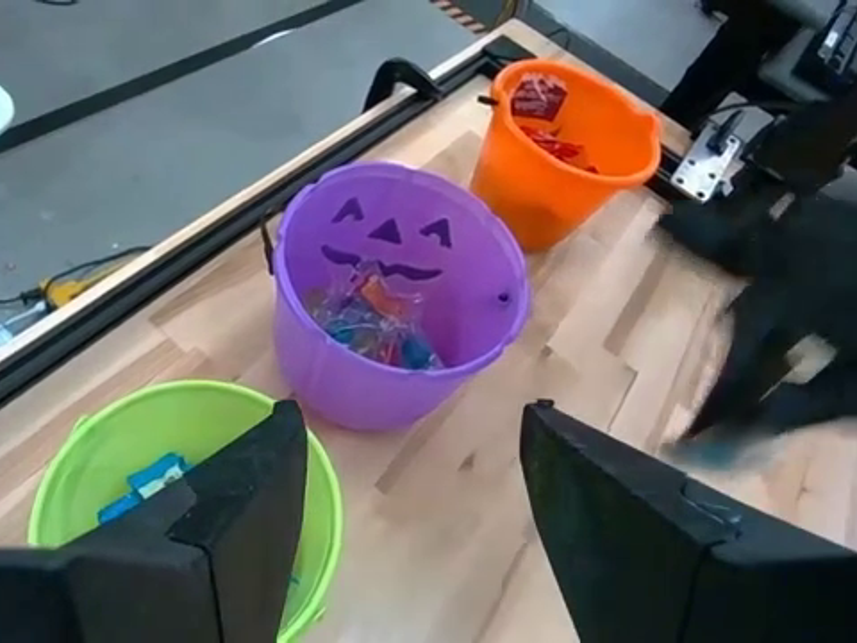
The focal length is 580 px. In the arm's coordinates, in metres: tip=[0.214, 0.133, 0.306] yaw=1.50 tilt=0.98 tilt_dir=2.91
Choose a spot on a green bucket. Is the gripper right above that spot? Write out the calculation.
Green bucket: pixel (109, 450)
Spot straight below the gripper: (263, 640)
Offset right in the picture ≈ -0.101 m
Offset up in the picture ≈ 0.080 m
Picture right, in the arm's axes = (cos(yaw), sin(yaw)) = (cos(1.50), sin(1.50)) = (0.071, 0.997)
Picture up, in the arm's axes = (-sin(yaw), cos(yaw)) = (-0.997, 0.071)
Move = offset right × picture right + offset up × picture up = -0.101 × (0.071, 0.997) + 0.080 × (-0.997, 0.071) = (-0.087, -0.095) m
New position = tip + move = (0.214, 0.133) + (-0.087, -0.095) = (0.127, 0.038) m
Length of the move = √((-0.087)² + (-0.095)²) = 0.129 m
Lined up (within 0.02 m)? 0.129 ≥ 0.02, so no
